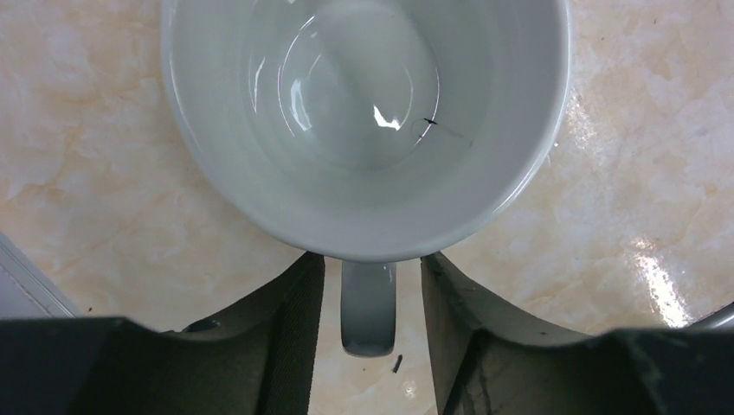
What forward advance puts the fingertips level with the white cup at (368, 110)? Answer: 60 millimeters.
